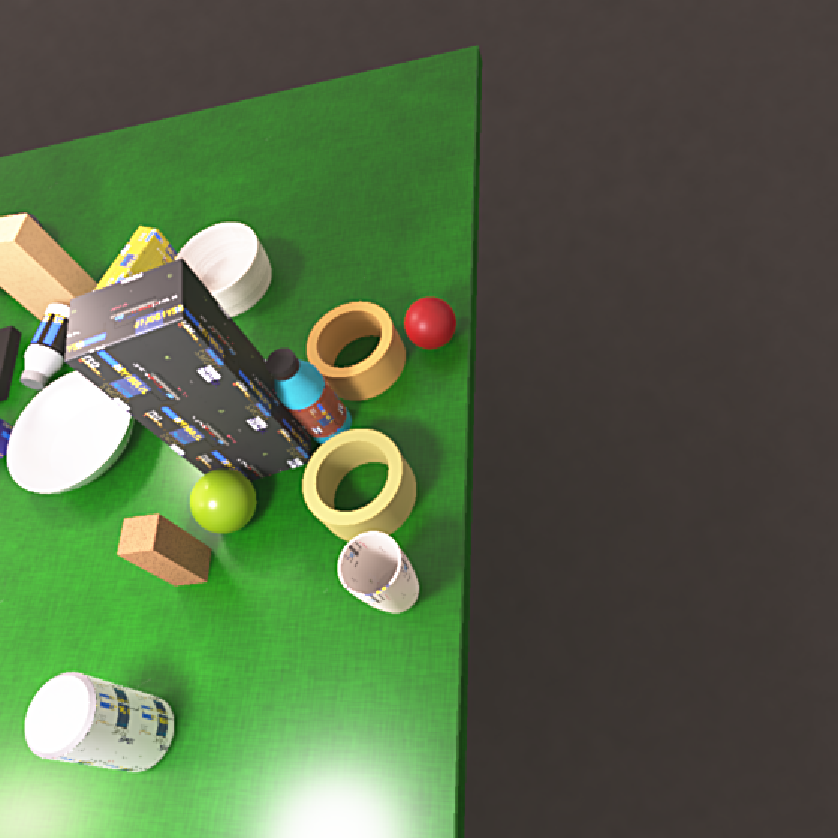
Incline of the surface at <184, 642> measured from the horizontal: 0°
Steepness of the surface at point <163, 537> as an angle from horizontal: 90°
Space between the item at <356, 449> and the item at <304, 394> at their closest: 0.03 meters
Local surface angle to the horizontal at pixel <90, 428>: 0°
